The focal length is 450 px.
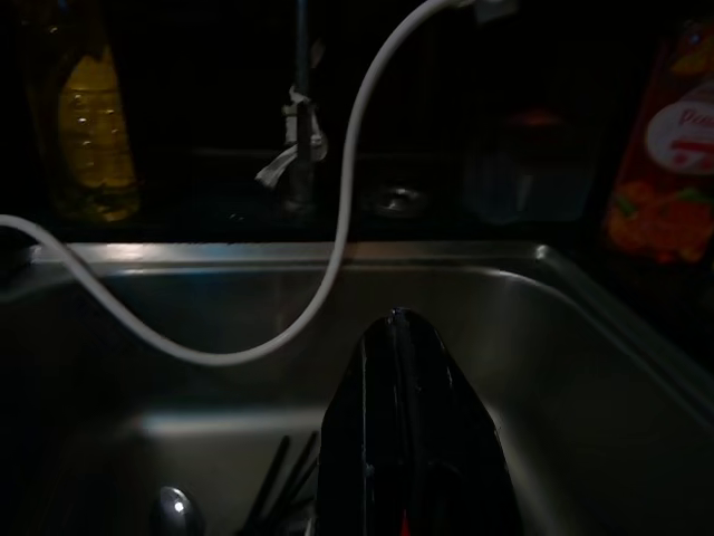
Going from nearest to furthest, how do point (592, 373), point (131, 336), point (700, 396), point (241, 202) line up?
point (700, 396), point (592, 373), point (131, 336), point (241, 202)

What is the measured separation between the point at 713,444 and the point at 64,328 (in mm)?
473

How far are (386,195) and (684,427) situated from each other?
0.32 meters

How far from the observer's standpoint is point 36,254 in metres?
0.39

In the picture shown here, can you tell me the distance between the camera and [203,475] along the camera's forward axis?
0.41m

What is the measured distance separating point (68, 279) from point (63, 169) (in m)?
0.11

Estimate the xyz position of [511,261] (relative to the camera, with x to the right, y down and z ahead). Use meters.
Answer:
(0.153, 0.003, 0.446)

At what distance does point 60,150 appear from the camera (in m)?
0.41

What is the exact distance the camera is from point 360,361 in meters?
0.09

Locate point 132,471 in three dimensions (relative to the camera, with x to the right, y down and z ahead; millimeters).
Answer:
(-206, 195, 409)

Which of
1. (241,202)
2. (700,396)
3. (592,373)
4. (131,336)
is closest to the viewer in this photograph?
(700,396)

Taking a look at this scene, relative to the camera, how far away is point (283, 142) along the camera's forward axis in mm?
471

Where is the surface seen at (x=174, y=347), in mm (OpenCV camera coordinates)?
(-160, 78, 394)

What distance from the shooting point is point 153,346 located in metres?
0.41

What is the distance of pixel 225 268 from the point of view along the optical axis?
412mm

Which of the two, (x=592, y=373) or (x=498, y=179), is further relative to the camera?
(x=498, y=179)

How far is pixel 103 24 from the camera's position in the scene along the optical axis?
0.37 metres

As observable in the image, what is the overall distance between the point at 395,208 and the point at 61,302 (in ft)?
1.03

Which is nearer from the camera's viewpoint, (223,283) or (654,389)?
(654,389)

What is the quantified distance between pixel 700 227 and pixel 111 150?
0.53 metres

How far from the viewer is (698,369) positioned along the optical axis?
294mm

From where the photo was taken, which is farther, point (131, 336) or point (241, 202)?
point (241, 202)

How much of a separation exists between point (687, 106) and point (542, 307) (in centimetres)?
20.2
